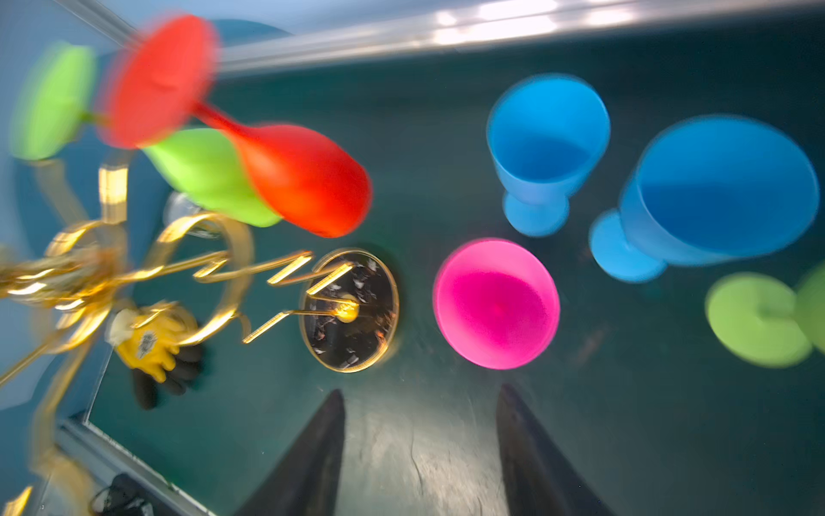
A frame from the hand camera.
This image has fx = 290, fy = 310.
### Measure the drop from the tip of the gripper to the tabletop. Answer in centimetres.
28.2 centimeters

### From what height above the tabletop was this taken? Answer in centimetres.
38.0 centimeters

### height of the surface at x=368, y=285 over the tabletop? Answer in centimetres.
1.7 centimeters

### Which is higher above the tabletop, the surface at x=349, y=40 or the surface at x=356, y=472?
the surface at x=349, y=40

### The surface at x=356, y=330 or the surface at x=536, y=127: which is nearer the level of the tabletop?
the surface at x=356, y=330

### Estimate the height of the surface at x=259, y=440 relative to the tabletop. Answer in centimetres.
0.0 centimeters

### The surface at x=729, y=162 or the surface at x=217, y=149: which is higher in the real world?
the surface at x=217, y=149

